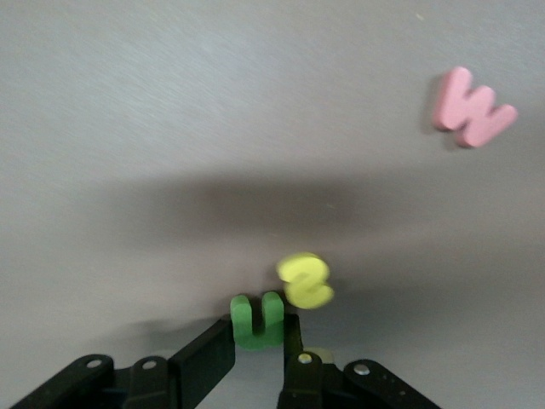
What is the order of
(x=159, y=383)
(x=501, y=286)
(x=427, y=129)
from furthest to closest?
(x=501, y=286) → (x=427, y=129) → (x=159, y=383)

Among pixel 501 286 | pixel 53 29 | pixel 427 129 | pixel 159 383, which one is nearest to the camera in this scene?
pixel 159 383

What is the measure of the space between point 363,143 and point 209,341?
0.347 ft

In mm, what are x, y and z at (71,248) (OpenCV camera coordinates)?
(-87, 17, 140)

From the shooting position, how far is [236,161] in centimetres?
14.1

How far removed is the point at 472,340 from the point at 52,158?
218mm

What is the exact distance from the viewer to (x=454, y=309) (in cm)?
16.8

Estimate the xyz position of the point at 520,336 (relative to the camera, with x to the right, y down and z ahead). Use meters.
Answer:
(0.132, 0.069, 0.176)

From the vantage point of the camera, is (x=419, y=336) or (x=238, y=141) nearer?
(x=238, y=141)

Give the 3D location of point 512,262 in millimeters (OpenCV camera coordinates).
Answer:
(121, 28, 166)

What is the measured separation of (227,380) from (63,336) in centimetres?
7.8

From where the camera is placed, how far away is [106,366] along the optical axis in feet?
0.352

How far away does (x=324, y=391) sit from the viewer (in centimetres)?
10.5

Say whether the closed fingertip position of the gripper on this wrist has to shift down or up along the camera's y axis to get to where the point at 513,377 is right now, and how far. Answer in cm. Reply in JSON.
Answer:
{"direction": "down", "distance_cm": 3.1}

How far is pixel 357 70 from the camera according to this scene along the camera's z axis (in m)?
0.139

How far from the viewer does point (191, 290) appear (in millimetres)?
150

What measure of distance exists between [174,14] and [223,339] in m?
0.135

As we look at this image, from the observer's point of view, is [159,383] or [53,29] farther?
[53,29]

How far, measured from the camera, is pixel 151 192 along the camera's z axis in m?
0.140

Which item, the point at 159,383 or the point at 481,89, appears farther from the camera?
the point at 481,89

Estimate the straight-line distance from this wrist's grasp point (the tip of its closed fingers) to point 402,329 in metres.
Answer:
0.075

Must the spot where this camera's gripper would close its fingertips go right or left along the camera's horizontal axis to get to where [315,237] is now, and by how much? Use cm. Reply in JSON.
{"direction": "right", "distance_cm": 2.9}

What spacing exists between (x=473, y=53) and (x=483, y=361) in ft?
0.512

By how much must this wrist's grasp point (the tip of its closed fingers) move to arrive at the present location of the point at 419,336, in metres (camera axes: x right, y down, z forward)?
(0.084, 0.003, 0.004)

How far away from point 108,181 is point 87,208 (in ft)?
0.049

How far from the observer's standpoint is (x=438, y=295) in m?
0.165

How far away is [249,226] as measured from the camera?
147 mm
